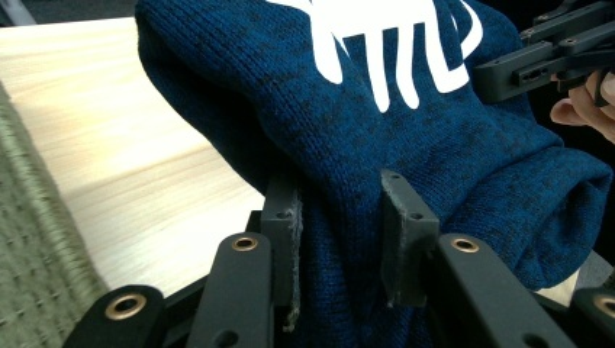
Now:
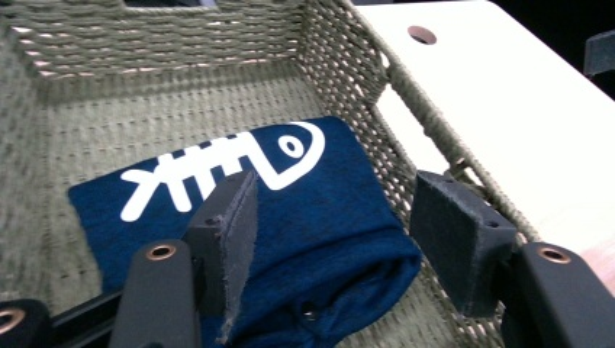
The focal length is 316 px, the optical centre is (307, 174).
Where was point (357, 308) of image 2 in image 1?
moved
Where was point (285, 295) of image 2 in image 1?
moved
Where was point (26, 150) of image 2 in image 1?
out of view
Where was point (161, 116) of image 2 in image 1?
out of view
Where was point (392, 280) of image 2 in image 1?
moved
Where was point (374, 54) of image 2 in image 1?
out of view
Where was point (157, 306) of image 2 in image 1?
on the gripper
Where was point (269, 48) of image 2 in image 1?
out of view
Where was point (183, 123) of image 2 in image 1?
out of view
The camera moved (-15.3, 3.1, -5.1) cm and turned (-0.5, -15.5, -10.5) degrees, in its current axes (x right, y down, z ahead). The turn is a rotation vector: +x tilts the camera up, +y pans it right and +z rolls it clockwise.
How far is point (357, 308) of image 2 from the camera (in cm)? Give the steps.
In image 1: it moved, so can't triangulate
Estimated depth ≈ 20.4 cm
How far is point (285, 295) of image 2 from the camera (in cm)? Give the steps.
In image 1: it moved, so can't triangulate
Estimated depth ≈ 17.6 cm
